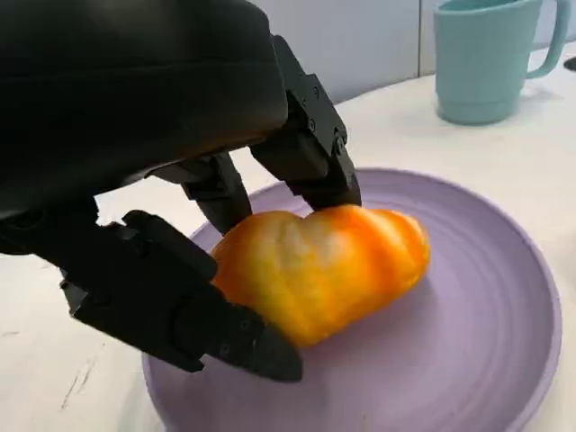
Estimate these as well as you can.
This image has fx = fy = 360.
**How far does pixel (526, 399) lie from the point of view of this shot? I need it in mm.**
~118 mm.

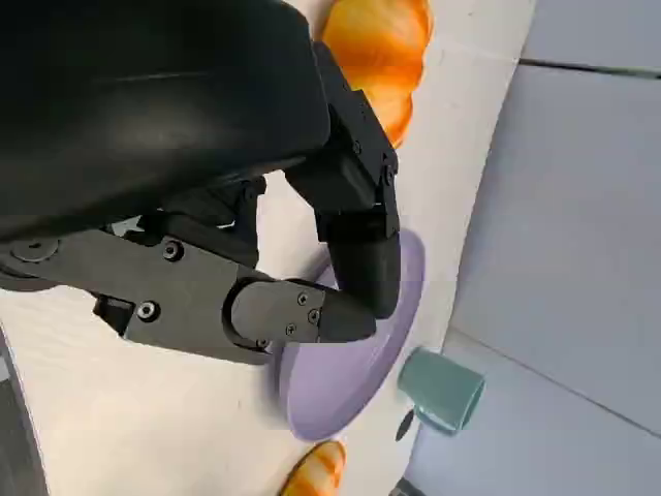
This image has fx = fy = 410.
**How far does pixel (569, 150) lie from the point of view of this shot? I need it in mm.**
~470 mm.

